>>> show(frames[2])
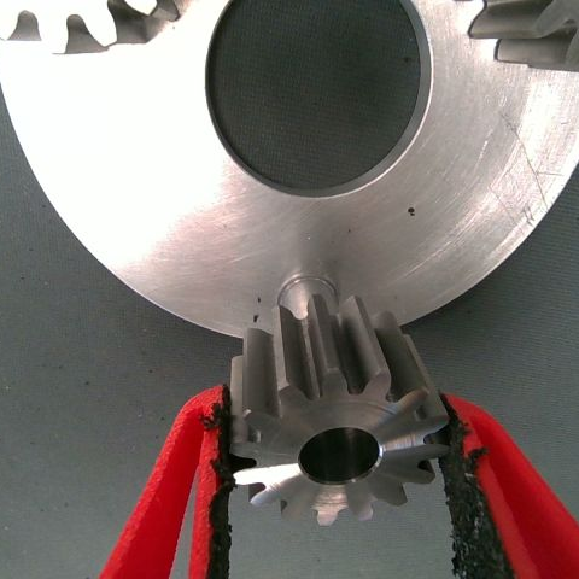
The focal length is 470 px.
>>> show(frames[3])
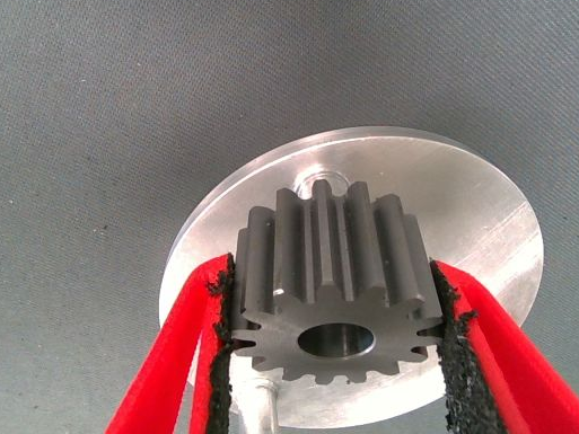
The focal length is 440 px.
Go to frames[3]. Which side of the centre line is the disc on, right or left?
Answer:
Right.
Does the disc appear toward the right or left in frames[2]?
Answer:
Left.
